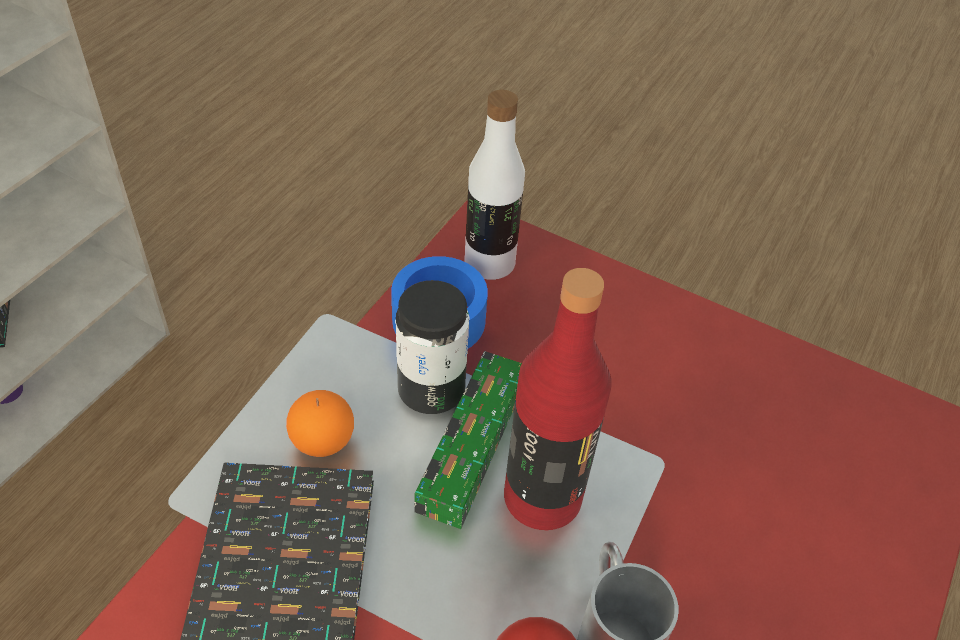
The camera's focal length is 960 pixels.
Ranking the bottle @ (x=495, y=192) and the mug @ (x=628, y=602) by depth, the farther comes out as the bottle.
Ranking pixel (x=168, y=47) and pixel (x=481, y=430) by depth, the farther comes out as pixel (x=168, y=47).
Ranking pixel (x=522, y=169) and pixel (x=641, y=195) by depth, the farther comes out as pixel (x=641, y=195).
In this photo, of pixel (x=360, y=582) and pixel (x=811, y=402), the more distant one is pixel (x=811, y=402).
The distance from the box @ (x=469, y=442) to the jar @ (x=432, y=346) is 10 cm.
